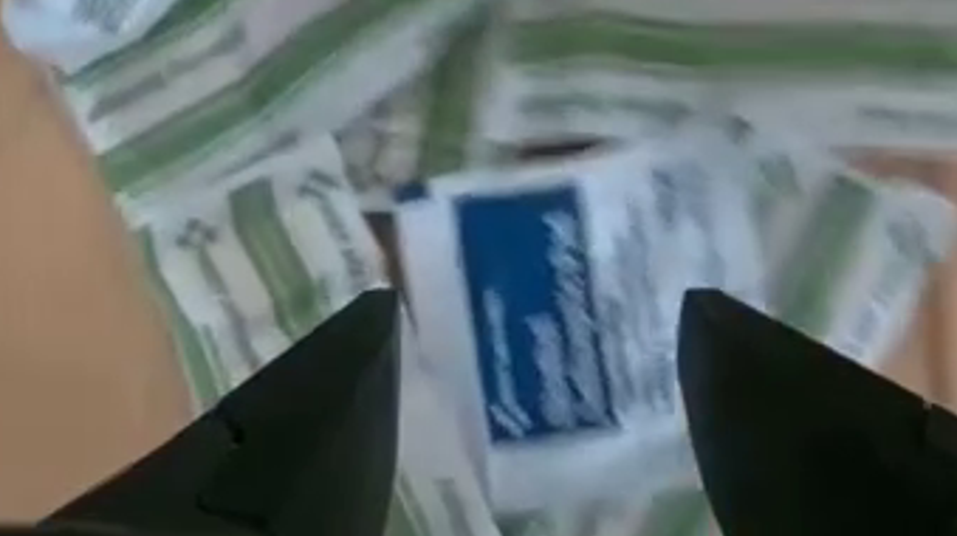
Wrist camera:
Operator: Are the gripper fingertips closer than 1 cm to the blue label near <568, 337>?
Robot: Nope
